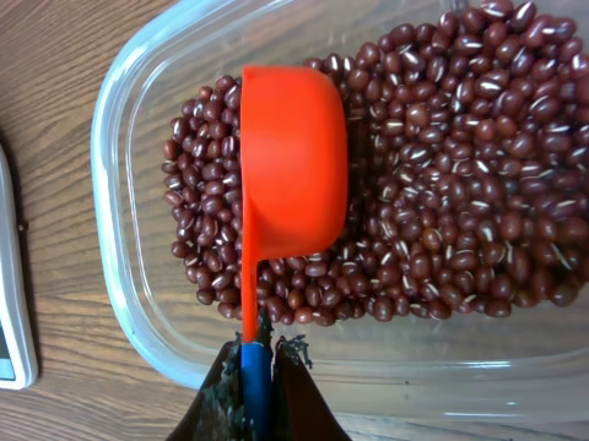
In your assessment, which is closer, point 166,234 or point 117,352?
point 166,234

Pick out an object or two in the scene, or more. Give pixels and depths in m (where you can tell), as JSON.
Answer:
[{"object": "clear tub", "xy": [122, 184]}, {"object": "orange scoop", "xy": [293, 146], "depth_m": 0.105}]

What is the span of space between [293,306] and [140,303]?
12.8cm

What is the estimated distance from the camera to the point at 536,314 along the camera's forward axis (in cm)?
14.2

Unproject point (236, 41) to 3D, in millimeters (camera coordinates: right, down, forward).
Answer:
(-29, -88, 193)

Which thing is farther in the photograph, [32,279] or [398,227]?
[32,279]

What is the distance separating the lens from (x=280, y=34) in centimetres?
18.3

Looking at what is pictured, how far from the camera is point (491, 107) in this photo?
0.12 metres

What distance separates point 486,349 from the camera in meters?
0.15

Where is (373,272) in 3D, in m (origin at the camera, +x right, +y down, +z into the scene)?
(0.026, 0.017, 0.135)

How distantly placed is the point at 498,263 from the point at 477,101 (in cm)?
4.8

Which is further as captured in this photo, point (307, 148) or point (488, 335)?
point (488, 335)

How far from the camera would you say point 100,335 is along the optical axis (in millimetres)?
247

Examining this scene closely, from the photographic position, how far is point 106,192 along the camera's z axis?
0.434 feet

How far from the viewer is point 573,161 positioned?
0.11 metres

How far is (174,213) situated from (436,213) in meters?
0.09

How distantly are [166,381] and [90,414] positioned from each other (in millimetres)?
78

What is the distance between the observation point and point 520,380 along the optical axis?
145mm
